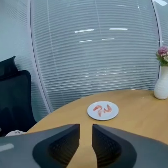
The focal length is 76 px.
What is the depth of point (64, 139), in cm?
7.1
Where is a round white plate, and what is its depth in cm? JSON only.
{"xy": [103, 117], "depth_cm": 31.7}
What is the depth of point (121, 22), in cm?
43.2
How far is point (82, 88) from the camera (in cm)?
62.1
